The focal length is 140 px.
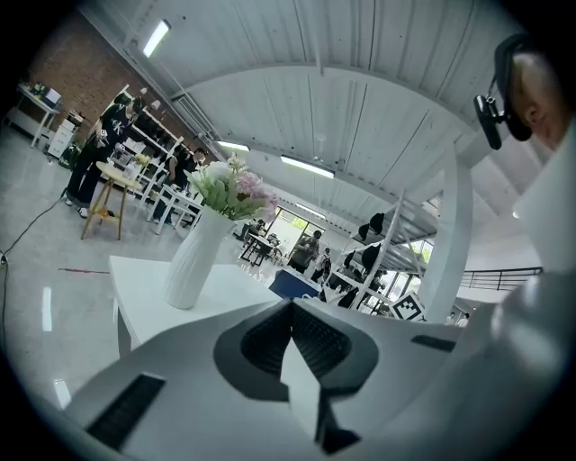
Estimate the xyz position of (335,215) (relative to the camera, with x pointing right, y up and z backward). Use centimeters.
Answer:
(154.6, 50.5, -422.8)

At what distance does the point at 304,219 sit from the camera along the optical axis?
4.531 m

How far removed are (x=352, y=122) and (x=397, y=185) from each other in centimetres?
139.7

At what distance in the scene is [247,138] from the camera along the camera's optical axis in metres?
3.143

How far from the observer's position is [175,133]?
8.313 feet

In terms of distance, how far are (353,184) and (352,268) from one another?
5.362 feet

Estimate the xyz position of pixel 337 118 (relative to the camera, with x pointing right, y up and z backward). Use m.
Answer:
(0.725, 1.625, -1.547)

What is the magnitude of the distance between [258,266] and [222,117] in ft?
13.598

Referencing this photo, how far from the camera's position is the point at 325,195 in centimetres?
397.7

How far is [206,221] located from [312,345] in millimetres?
267

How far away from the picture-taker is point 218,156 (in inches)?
161.59

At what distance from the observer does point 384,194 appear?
229.5 cm

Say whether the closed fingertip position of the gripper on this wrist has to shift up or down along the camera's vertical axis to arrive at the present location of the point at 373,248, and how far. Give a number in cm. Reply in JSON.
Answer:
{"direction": "down", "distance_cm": 9.4}

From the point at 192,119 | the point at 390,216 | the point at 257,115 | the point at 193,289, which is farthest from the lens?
the point at 192,119

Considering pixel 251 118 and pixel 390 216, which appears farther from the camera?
pixel 251 118

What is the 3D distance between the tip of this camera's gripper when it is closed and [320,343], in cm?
4.5

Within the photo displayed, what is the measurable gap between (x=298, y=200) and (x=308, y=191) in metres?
0.495

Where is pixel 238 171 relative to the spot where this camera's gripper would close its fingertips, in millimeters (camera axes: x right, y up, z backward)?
(-99, 164, -120)

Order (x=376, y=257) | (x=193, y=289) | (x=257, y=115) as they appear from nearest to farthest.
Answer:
(x=193, y=289), (x=376, y=257), (x=257, y=115)

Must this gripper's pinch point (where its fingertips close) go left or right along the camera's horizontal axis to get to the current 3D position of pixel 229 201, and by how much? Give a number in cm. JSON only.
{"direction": "left", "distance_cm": 11.9}

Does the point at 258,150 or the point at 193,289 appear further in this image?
the point at 258,150

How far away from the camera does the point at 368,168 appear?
2.111m

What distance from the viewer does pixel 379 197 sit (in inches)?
90.61

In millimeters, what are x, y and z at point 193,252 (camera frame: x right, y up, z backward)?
(-188, -43, -236)

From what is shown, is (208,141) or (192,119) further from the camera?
(208,141)

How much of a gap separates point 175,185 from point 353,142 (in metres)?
3.281

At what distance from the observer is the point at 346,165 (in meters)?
2.371
